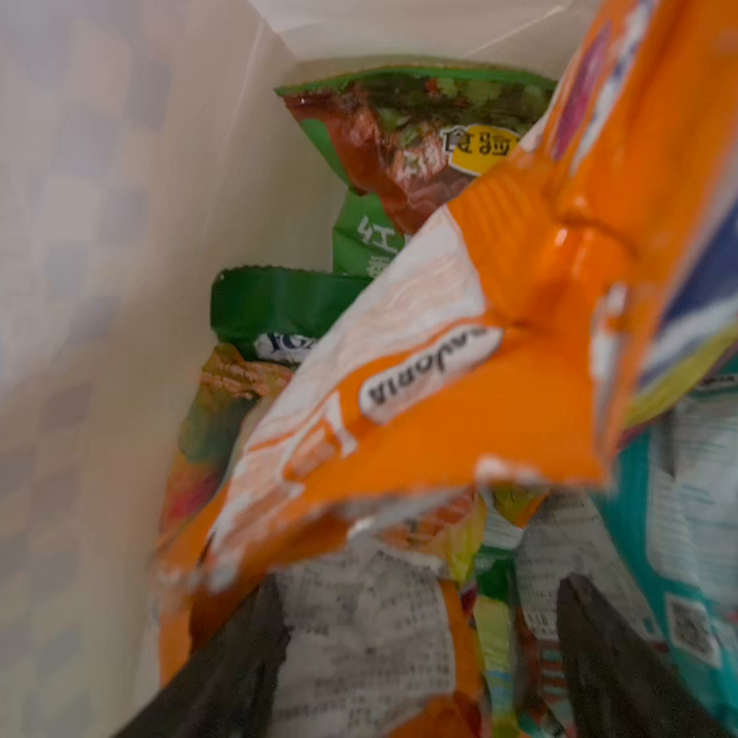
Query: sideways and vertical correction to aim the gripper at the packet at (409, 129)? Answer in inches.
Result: left: 0.2 inches, up: 3.6 inches
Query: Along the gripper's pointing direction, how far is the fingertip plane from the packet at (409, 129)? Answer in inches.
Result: 3.1 inches
